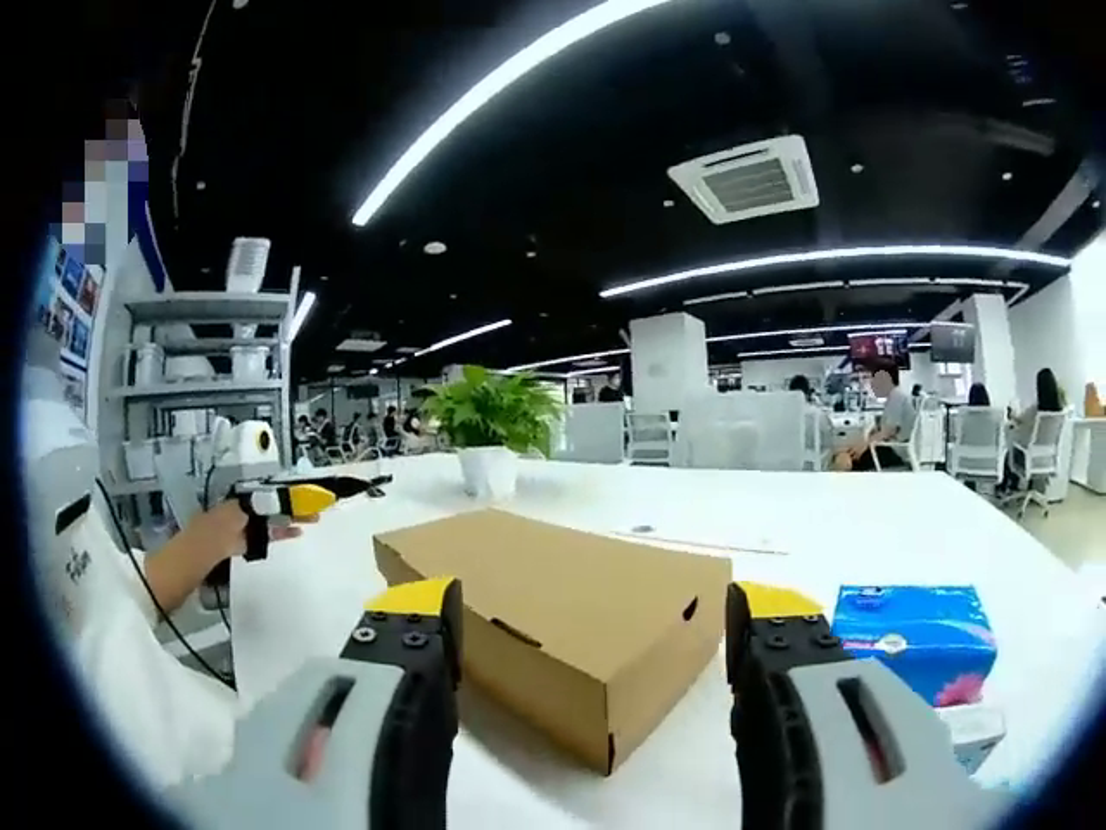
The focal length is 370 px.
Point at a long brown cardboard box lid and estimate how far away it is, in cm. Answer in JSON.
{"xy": [590, 597], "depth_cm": 20.9}
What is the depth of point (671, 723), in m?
0.174
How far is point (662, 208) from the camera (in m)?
2.698
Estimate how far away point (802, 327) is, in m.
5.133
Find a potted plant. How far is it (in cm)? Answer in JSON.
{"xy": [493, 415], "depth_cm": 84.7}
